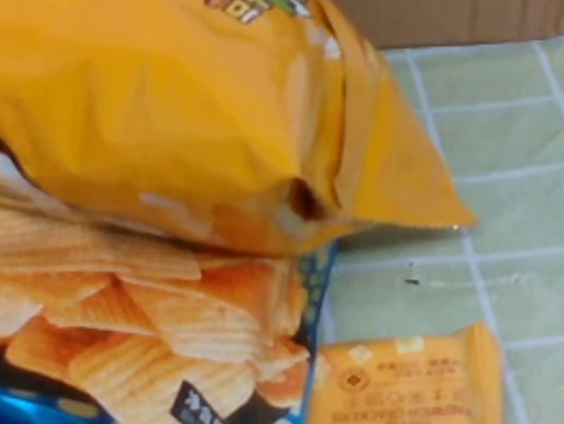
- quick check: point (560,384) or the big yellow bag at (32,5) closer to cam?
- the big yellow bag at (32,5)
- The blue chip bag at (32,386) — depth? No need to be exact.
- ~10 inches
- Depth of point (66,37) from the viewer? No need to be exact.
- ~10 inches
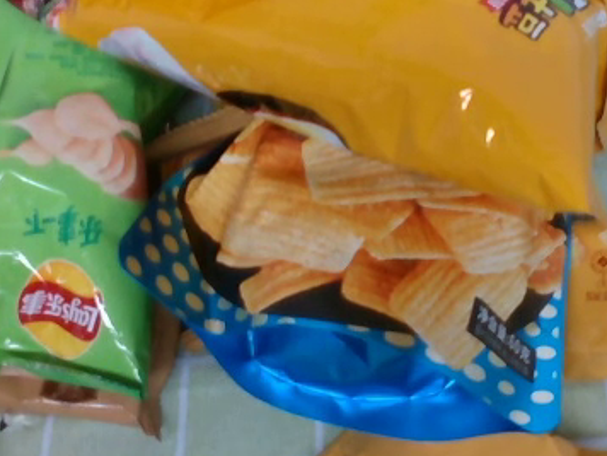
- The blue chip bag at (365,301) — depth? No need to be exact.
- ~11 inches
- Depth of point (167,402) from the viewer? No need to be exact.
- ~14 inches
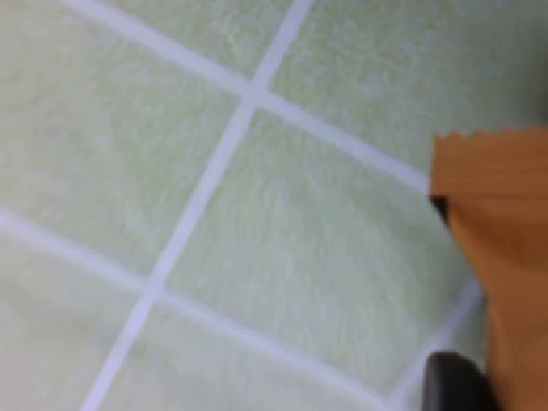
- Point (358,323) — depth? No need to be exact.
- ~5 inches
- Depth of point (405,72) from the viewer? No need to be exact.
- ~5 inches
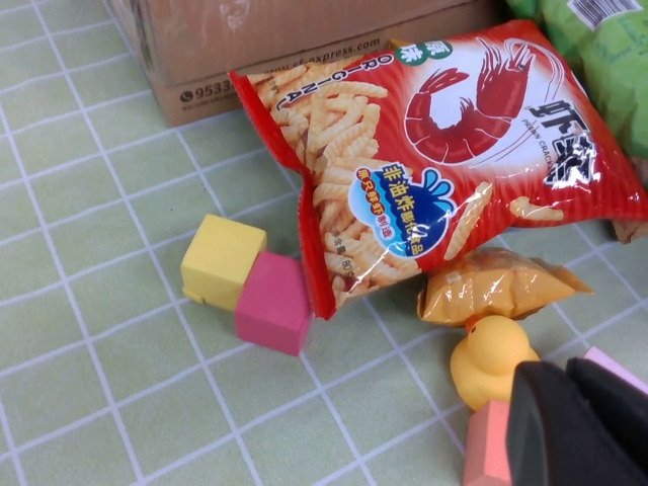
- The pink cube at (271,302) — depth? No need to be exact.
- ~12 inches
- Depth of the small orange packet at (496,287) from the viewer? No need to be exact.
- ~13 inches
